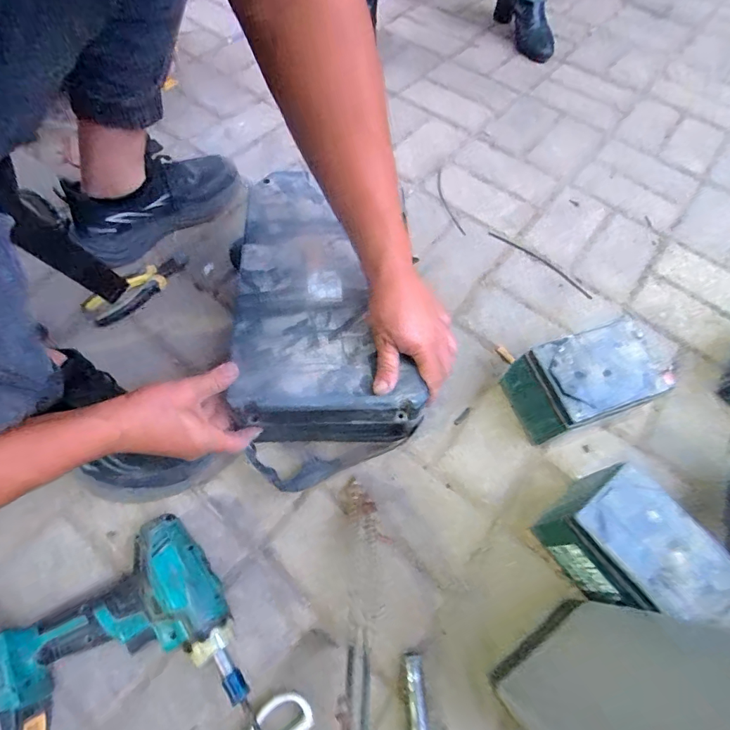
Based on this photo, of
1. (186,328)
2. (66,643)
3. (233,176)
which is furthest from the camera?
(233,176)

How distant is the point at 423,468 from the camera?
0.49 meters

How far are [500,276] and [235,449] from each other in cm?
48.4

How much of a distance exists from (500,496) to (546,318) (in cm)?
28.5

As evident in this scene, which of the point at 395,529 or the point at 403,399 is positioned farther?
the point at 395,529

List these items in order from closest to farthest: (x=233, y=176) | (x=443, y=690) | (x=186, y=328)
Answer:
1. (x=443, y=690)
2. (x=186, y=328)
3. (x=233, y=176)

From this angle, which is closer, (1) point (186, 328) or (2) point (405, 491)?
(2) point (405, 491)

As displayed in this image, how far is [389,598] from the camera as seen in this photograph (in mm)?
432

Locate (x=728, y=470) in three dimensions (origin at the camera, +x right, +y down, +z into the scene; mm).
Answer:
(483, 140, 528)

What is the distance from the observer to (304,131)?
314 millimetres

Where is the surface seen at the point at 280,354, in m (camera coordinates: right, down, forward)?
(-0.090, -0.012, 0.426)

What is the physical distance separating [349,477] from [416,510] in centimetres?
8.9

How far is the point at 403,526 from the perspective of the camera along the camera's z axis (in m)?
0.47

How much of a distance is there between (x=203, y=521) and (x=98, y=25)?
19.68 inches

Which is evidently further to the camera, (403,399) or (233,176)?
(233,176)

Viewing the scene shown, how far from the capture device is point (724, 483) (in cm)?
50.8

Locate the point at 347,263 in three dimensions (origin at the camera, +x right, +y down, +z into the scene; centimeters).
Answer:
(-2.2, -12.3, 48.2)

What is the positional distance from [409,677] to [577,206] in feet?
2.49

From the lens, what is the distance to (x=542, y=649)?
362 millimetres

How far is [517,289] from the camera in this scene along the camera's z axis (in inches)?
24.71

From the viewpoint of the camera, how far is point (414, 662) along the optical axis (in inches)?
15.47

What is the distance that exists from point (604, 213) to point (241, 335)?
686 mm

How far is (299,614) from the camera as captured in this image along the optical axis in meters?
0.42
